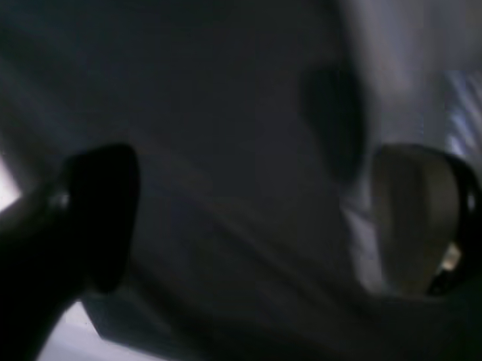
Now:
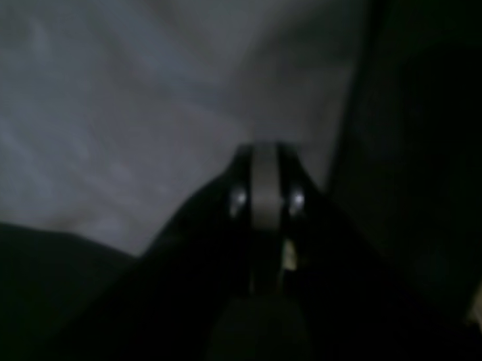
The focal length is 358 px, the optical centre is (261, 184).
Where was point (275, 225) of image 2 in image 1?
moved
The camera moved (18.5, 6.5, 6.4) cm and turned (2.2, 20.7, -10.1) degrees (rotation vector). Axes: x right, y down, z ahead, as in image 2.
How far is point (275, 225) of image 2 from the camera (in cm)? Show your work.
In image 1: it moved, so can't triangulate
Estimated depth: about 8.9 cm
